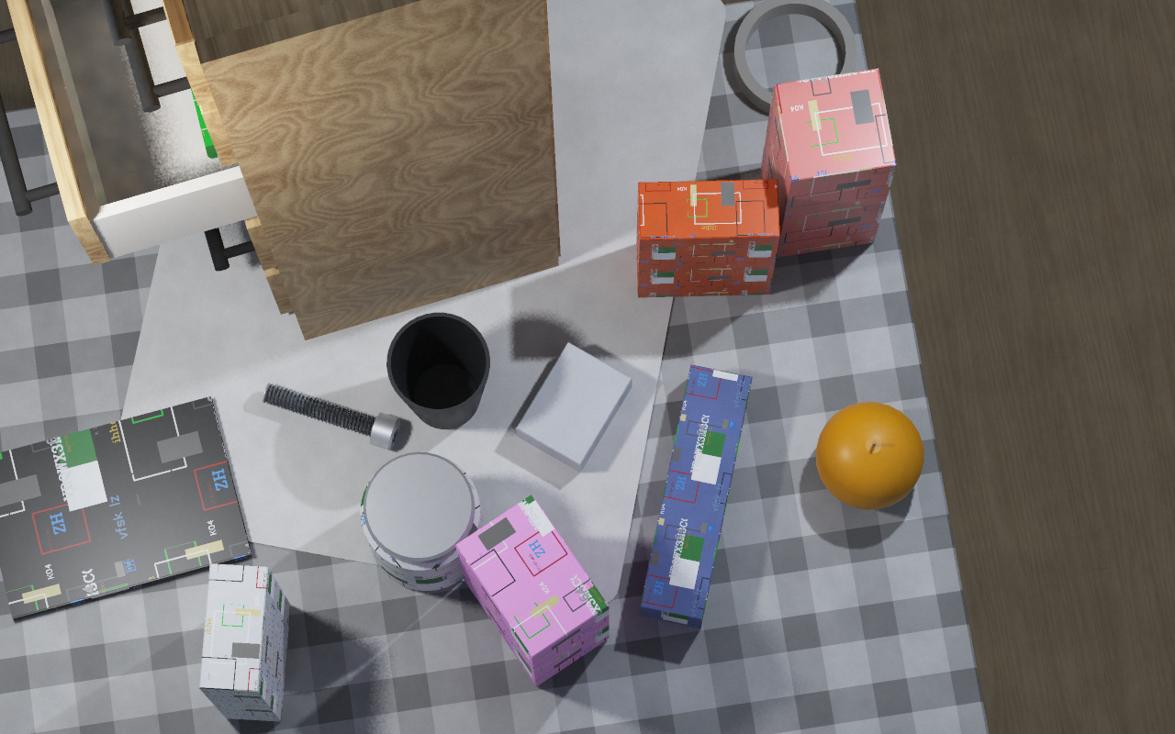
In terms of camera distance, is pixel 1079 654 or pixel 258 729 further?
pixel 1079 654

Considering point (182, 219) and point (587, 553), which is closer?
point (182, 219)

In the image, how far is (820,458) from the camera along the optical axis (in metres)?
2.412

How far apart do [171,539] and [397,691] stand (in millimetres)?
200

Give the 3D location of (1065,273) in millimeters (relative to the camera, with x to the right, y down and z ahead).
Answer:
(485, -95, 3375)

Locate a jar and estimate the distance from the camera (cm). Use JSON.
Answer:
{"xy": [419, 519], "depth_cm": 233.4}

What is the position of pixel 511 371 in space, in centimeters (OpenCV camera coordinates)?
(-5.6, 0.3, 247.7)

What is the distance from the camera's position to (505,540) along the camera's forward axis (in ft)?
7.532

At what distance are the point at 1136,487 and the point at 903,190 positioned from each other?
0.384 m

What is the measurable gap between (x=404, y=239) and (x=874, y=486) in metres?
0.387

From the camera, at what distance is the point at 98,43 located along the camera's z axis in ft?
7.388

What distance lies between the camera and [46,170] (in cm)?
251.7

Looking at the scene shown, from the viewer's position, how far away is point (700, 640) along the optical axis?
2.432 metres

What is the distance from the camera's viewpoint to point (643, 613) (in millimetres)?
2419

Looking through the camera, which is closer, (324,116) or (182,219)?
(324,116)

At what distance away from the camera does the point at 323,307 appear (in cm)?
241.1

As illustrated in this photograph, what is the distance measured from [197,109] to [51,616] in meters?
0.429

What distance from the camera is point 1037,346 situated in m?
3.358
